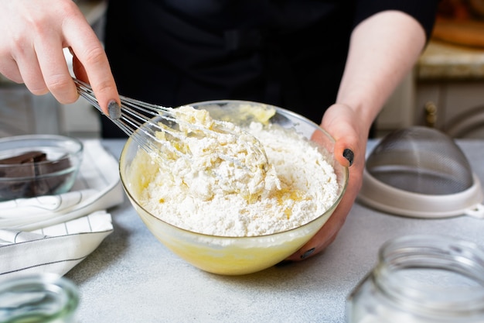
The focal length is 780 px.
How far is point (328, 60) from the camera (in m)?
1.161
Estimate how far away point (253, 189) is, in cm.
75.8
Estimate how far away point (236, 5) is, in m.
1.061
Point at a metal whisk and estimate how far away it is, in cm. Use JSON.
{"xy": [171, 128], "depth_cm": 86.1}
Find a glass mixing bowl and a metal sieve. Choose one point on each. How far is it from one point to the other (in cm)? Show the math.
Glass mixing bowl: at (236, 246), depth ≈ 71.7 cm
Metal sieve: at (421, 176), depth ≈ 96.2 cm
Offset across the image ≈ 23.4 cm
Depth offset = 96.2 - 71.7 = 24.5 cm
Distance = sqrt(offset across the image^2 + depth offset^2) = sqrt(23.4^2 + 24.5^2) = 33.9 cm
